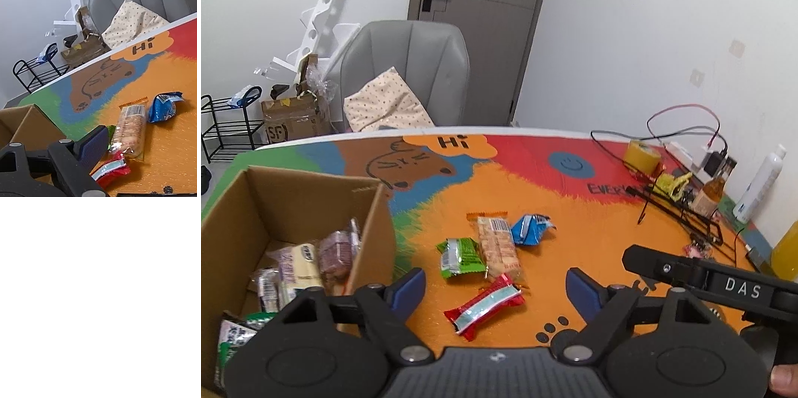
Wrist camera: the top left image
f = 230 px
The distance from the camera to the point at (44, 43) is 2320 millimetres.
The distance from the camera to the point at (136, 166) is 281 millimetres.
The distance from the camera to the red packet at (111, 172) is 267 millimetres.
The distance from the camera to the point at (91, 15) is 1082 millimetres.
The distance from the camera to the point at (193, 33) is 427 millimetres.
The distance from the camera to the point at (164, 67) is 400 millimetres.
